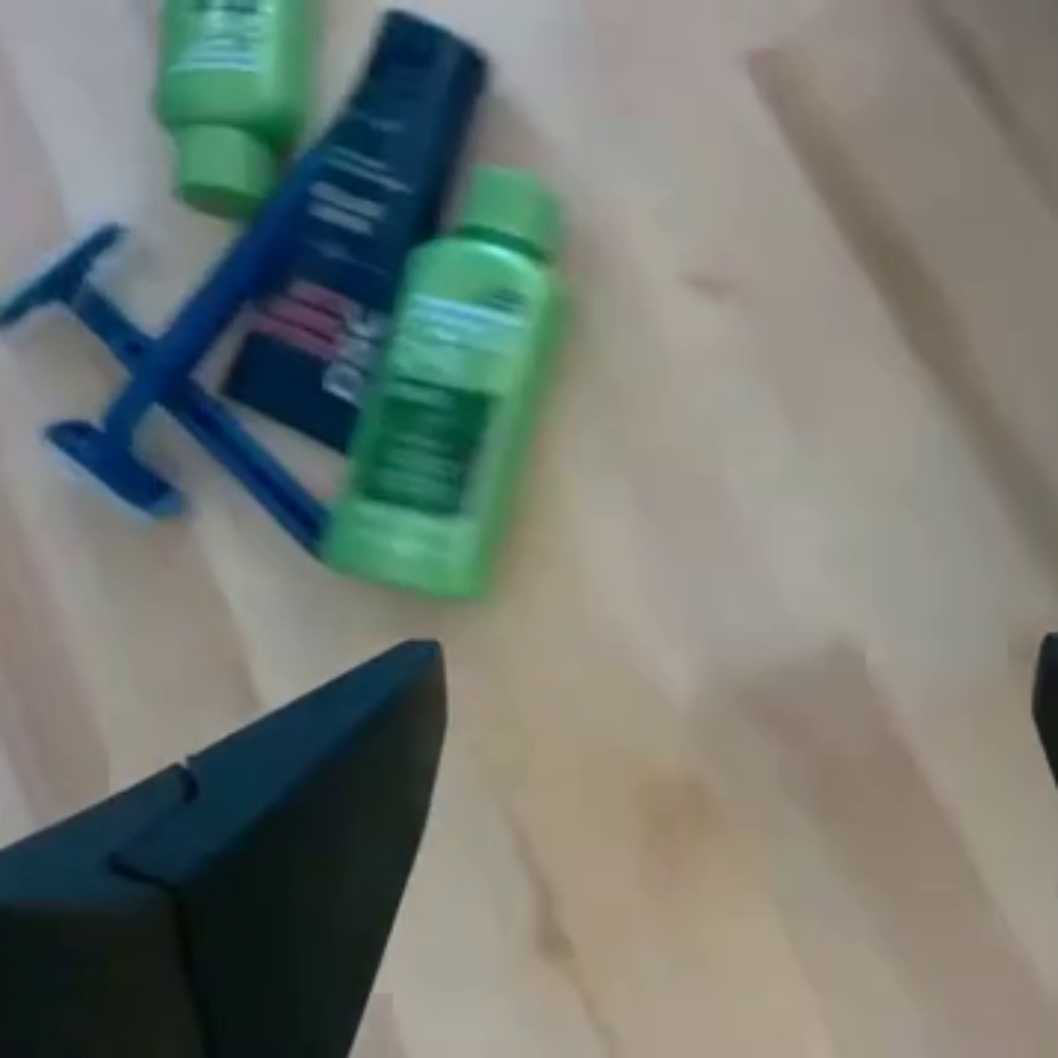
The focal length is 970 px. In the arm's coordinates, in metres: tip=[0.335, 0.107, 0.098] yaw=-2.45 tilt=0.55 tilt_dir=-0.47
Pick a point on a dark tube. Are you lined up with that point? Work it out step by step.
Dark tube: pixel (338, 220)
Going straight down, the gripper lands at: (839, 687)
Offset right in the picture ≈ -0.116 m
Offset up in the picture ≈ 0.113 m
Picture right, in the arm's axes = (cos(yaw), sin(yaw)) = (cos(-2.45), sin(-2.45)) = (-0.770, -0.638)
Picture up, in the arm's axes = (-sin(yaw), cos(yaw)) = (0.638, -0.770)
Move = offset right × picture right + offset up × picture up = -0.116 × (-0.770, -0.638) + 0.113 × (0.638, -0.770) = (0.161, -0.013) m
Goal = tip + move = (0.335, 0.107) + (0.161, -0.013) = (0.496, 0.094) m
Distance to move = √(0.161² + (-0.013)²) = 0.162 m
Lined up (within 0.02 m)? 0.162 ≥ 0.02, so no
